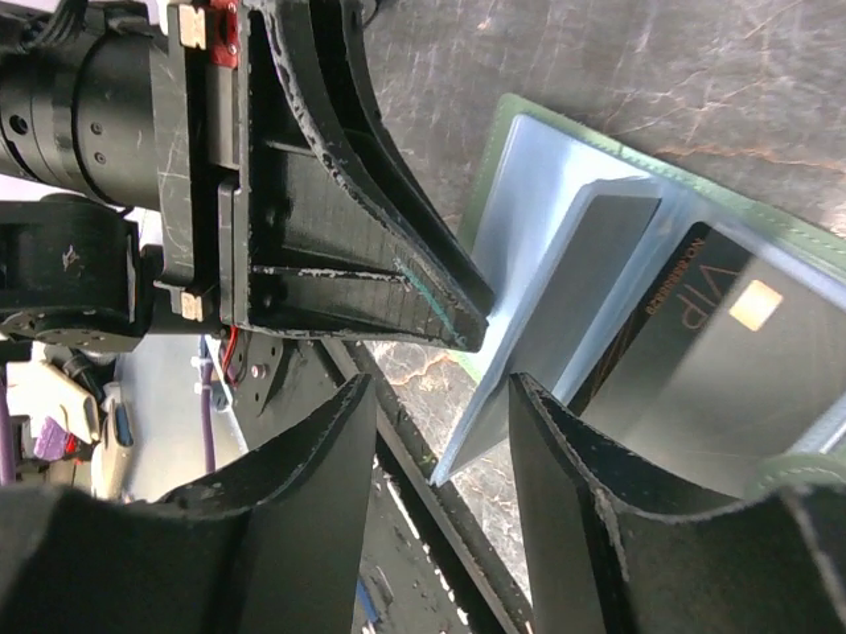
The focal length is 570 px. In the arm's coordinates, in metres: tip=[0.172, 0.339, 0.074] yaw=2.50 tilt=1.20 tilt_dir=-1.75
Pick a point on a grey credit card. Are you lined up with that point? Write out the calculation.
Grey credit card: at (739, 353)
Spot straight below the gripper: (566, 382)
Error right in the picture ≈ 0.054 m
Error up in the picture ≈ 0.008 m
Picture right, in the arm's axes = (cos(yaw), sin(yaw)) = (cos(2.50), sin(2.50)) = (-0.801, 0.598)
Picture up, in the arm's axes = (-sin(yaw), cos(yaw)) = (-0.598, -0.801)
Move = error right × picture right + error up × picture up = 0.054 × (-0.801, 0.598) + 0.008 × (-0.598, -0.801) = (-0.048, 0.026) m
Goal = tip + move = (0.172, 0.339) + (-0.048, 0.026) = (0.124, 0.365) m
Length of the move = √((-0.048)² + 0.026²) = 0.055 m
Lined up (within 0.02 m)? 0.055 ≥ 0.02, so no
